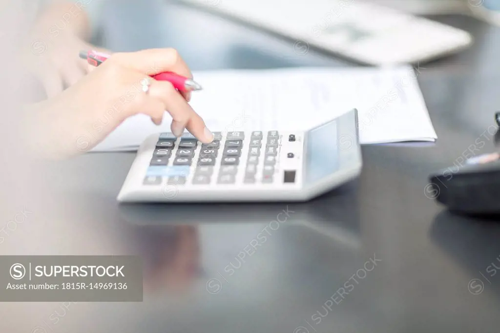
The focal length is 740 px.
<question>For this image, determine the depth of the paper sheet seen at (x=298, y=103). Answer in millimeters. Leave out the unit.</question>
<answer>650</answer>
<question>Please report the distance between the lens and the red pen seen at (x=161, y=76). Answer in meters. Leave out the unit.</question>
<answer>0.578</answer>
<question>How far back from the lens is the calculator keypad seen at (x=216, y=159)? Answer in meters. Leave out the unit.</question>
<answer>0.538</answer>
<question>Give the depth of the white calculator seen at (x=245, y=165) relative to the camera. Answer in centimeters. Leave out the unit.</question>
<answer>52.9</answer>
